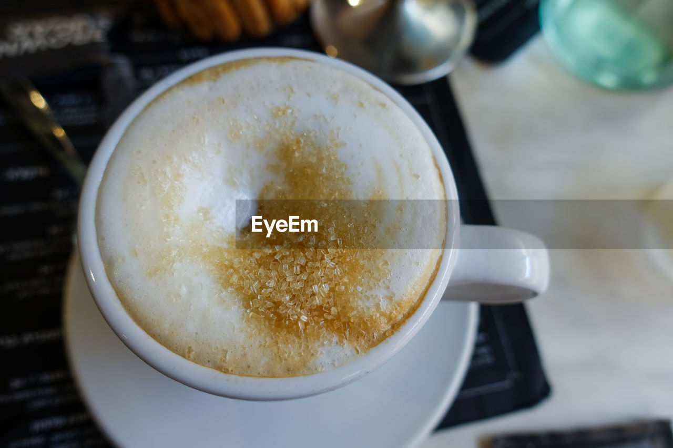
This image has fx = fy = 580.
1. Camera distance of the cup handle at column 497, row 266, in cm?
16.0 centimetres.
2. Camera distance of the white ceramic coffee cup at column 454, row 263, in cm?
15.2 centimetres.
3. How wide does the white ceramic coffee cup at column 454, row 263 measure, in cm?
8.5 centimetres.
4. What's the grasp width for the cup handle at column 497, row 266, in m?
0.021 metres.
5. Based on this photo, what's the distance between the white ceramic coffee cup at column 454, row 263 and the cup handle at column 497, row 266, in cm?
1.5 centimetres.
